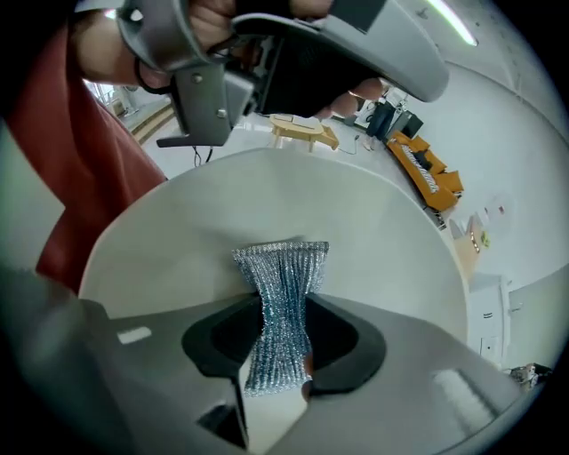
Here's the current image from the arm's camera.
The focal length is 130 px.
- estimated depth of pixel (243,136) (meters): 1.66
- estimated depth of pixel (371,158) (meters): 1.98
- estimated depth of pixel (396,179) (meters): 1.84
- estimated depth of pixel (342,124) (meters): 2.51
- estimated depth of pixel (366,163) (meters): 1.87
